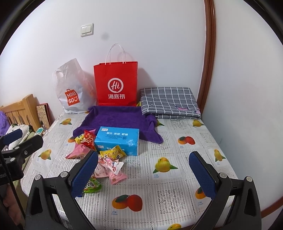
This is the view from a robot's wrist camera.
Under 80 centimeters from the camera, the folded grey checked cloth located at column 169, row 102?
yes
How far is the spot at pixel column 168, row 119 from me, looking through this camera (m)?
It's roughly 0.572 meters from the lens.
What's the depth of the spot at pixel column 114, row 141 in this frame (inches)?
Depth: 13.9 inches.
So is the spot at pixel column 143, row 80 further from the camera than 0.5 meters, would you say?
yes
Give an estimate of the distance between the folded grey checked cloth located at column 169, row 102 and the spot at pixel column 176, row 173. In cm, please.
roughly 41.6 centimeters
